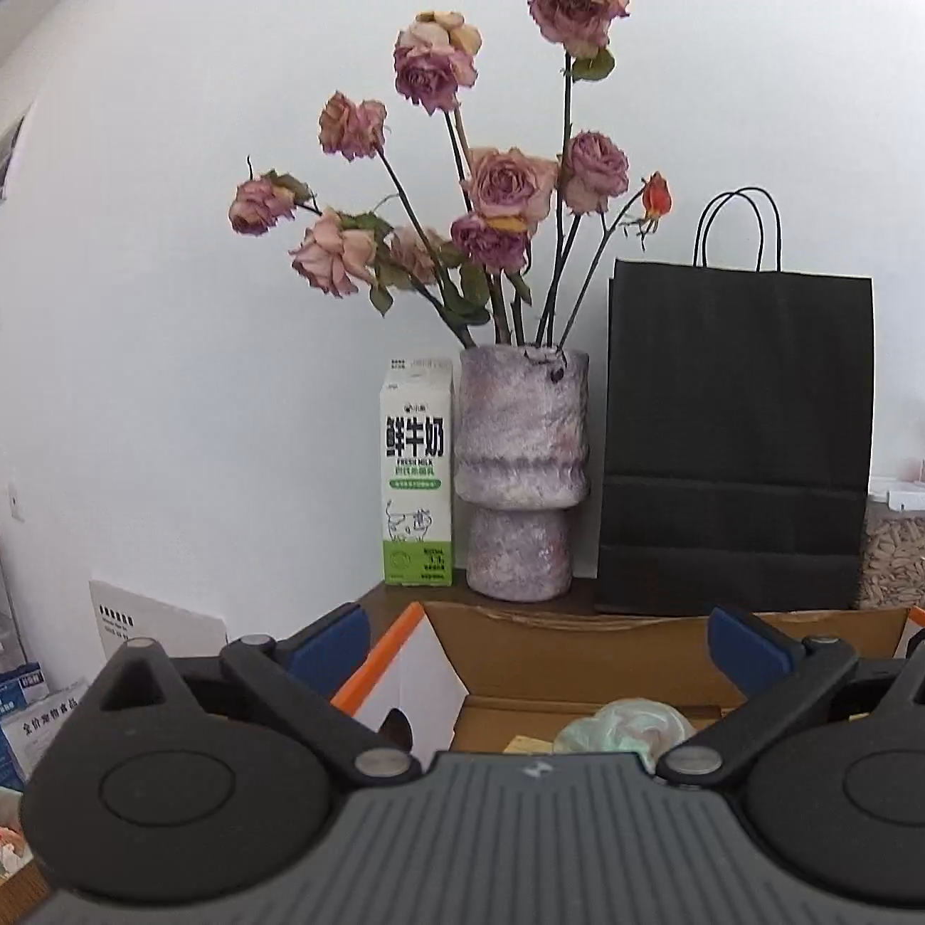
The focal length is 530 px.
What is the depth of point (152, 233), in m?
0.651
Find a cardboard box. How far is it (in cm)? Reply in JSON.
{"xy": [474, 679], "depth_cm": 31.2}
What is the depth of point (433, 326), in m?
0.596
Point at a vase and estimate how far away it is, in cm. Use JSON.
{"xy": [522, 399], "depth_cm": 46.3}
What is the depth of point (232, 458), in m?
0.669
